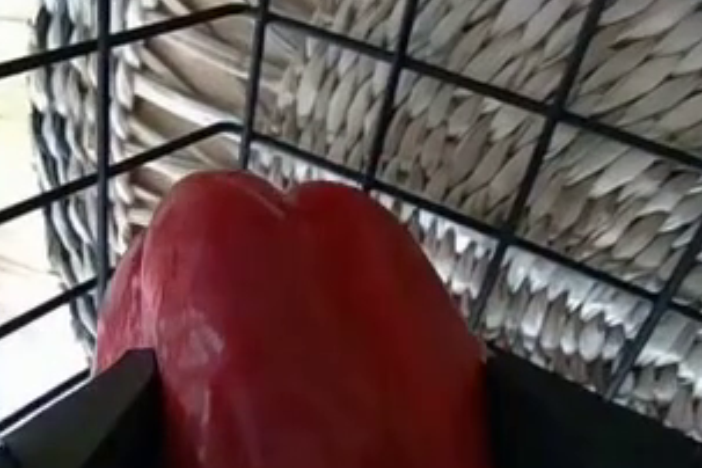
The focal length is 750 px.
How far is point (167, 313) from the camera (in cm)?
9.3
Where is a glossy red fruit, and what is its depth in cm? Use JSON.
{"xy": [300, 369], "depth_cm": 8.5}
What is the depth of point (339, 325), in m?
0.088
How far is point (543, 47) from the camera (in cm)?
12.6
